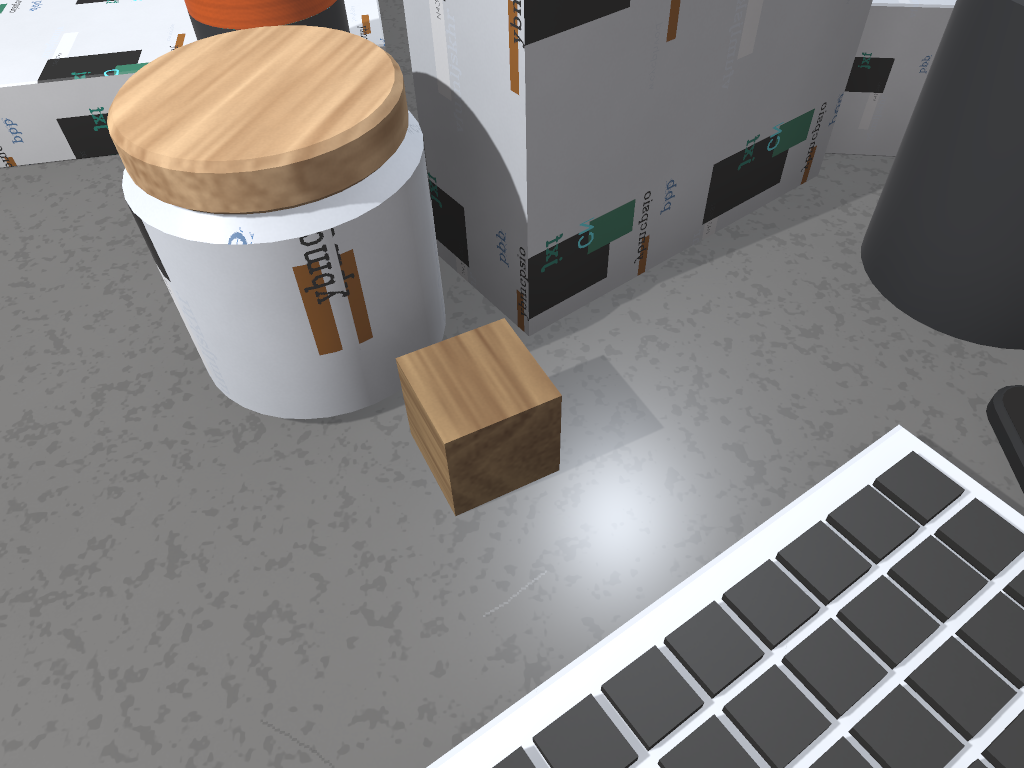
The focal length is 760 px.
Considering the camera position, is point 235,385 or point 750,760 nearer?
point 750,760

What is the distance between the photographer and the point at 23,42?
35.3 cm

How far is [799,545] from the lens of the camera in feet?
0.632

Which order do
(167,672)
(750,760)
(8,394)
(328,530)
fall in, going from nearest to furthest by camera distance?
(750,760)
(167,672)
(328,530)
(8,394)

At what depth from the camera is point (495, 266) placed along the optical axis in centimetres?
26.4

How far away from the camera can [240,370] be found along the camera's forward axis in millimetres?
227

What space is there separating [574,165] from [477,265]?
6.0cm

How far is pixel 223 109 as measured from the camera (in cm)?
19.3

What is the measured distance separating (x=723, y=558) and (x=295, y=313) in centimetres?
13.0

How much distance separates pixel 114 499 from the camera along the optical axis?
8.98 inches

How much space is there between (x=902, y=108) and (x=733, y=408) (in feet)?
0.567

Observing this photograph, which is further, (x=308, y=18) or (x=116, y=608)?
(x=308, y=18)

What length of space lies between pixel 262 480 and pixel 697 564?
0.130m

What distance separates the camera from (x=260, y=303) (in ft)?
0.665

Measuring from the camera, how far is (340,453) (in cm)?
23.7

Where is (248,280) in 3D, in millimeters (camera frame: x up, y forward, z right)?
(27, 197, -68)

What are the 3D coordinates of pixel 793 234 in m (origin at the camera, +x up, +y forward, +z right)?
(0.060, 0.304, 0.112)
